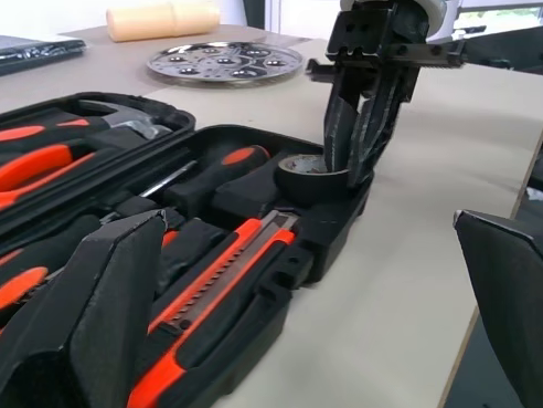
Point x=178, y=96 is farther from the camera than point x=442, y=61 by 227 millimeters.
Going straight from point x=267, y=387 to point x=178, y=96 covers 357 millimeters.
Point x=442, y=61 and point x=355, y=348 are 155 millimeters apart.
